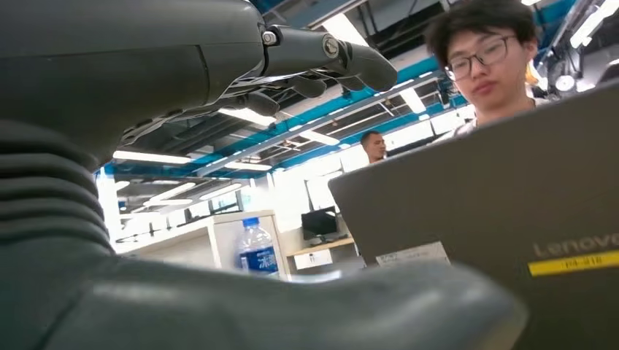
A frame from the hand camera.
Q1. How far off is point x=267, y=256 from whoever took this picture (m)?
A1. 0.566 meters.

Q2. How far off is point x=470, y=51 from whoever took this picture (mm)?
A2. 657 millimeters.

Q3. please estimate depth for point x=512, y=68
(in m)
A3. 0.647 meters.

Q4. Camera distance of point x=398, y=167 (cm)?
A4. 26.2 centimeters.

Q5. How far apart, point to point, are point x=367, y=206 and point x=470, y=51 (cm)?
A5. 55.1 centimeters.

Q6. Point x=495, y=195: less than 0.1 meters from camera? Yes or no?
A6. No.

